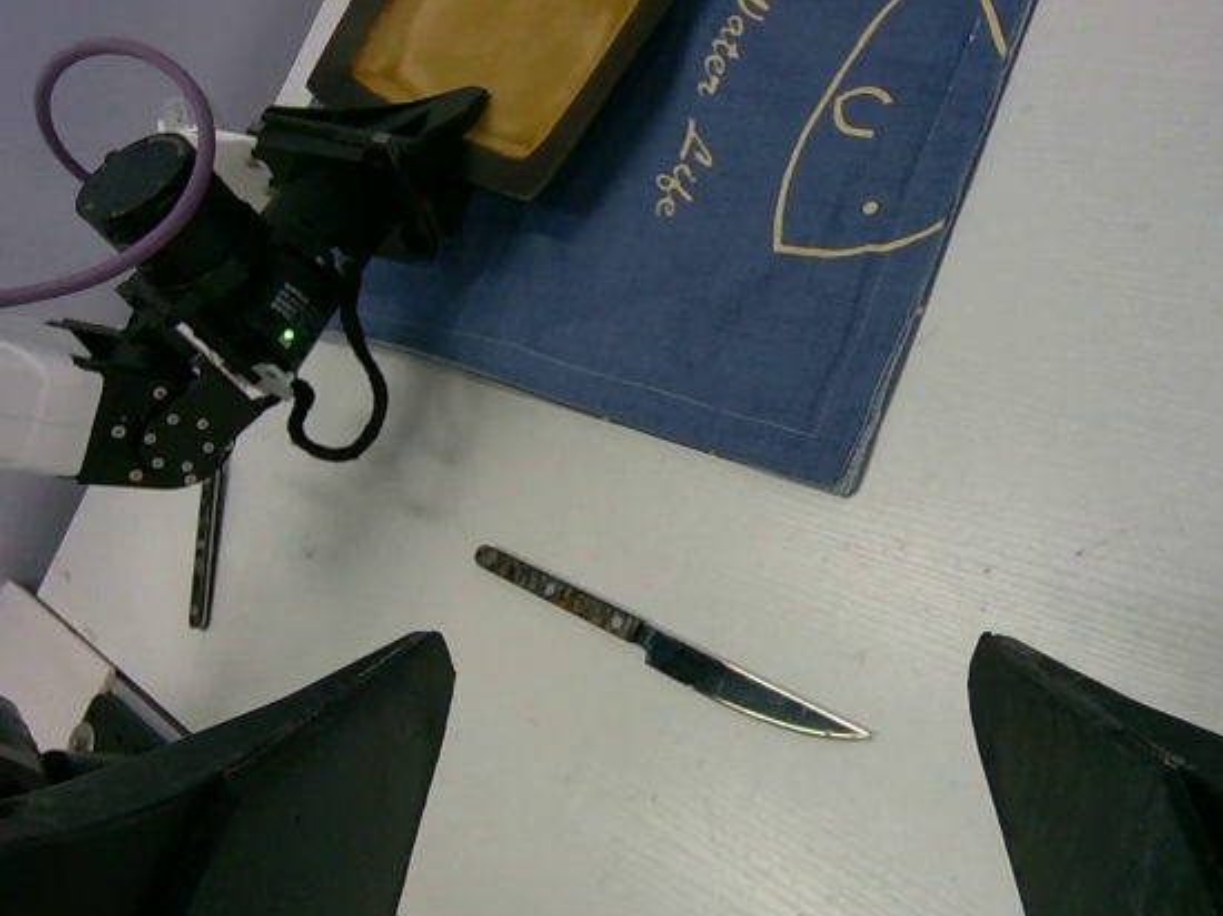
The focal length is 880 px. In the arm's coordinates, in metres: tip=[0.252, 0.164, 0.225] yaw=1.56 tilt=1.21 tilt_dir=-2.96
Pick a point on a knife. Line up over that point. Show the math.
Knife: pixel (728, 685)
Spot straight below the gripper: (966, 739)
Error right in the image: about -0.100 m
Error up in the image: about 0.027 m
Image right, in the arm's axes = (cos(yaw), sin(yaw)) = (cos(1.56), sin(1.56)) = (0.011, 1.000)
Image up, in the arm's axes = (-sin(yaw), cos(yaw)) = (-1.000, 0.011)
Move = error right * image right + error up * image up = -0.100 * (0.011, 1.000) + 0.027 * (-1.000, 0.011) = (-0.028, -0.100) m
Goal = tip + move = (0.252, 0.164) + (-0.028, -0.100) = (0.224, 0.064) m
Length of the move = sqrt((-0.028)^2 + (-0.100)^2) = 0.104 m
Lined up already (within 0.02 m)? 0.104 >= 0.02, so no
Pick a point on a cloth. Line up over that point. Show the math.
Cloth: pixel (714, 281)
Spot straight below the gripper: (966, 739)
Error right in the image: about -0.102 m
Error up in the image: about 0.229 m
Image right, in the arm's axes = (cos(yaw), sin(yaw)) = (cos(1.56), sin(1.56)) = (0.011, 1.000)
Image up, in the arm's axes = (-sin(yaw), cos(yaw)) = (-1.000, 0.011)
Move = error right * image right + error up * image up = -0.102 * (0.011, 1.000) + 0.229 * (-1.000, 0.011) = (-0.230, -0.099) m
Goal = tip + move = (0.252, 0.164) + (-0.230, -0.099) = (0.022, 0.065) m
Length of the move = sqrt((-0.230)^2 + (-0.099)^2) = 0.250 m
Lined up already (within 0.02 m)? 0.250 >= 0.02, so no
